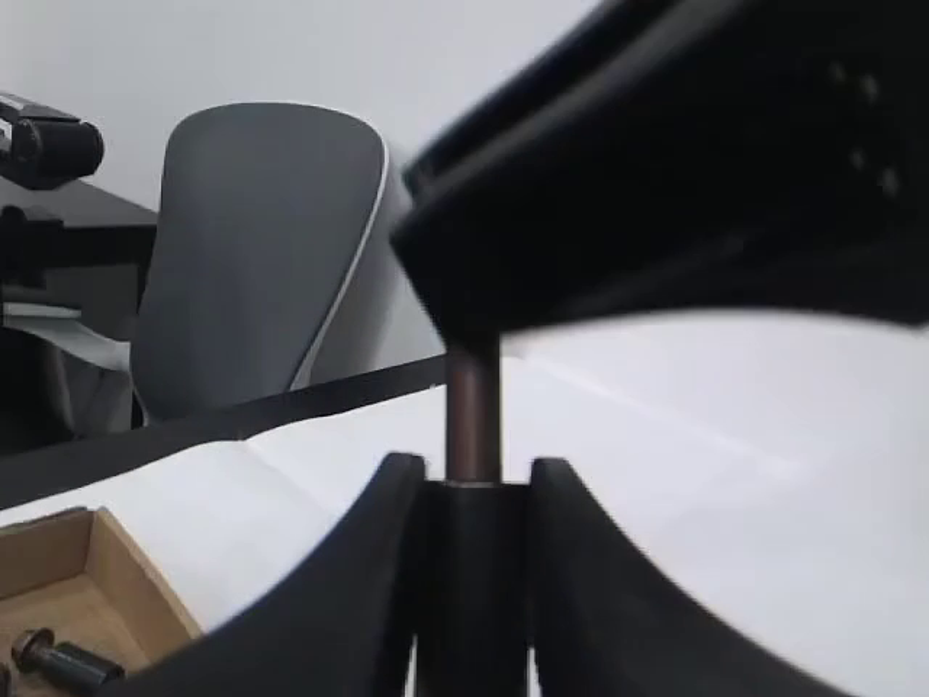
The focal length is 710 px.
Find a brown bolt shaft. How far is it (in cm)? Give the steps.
Position in the image: (468, 414)
Opposite edges: (473, 343), (473, 482)
Size in pixels = 482 − 343 = 139 px
True size ≈ 2.1 cm
Distance = focal length × true size ÷ size in pixels = 710 × 2.1 ÷ 139 = 10.7 cm
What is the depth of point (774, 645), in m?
0.440
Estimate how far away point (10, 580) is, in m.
0.388
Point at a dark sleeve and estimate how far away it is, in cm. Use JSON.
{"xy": [472, 558], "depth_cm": 10.3}
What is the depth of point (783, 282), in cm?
9.4
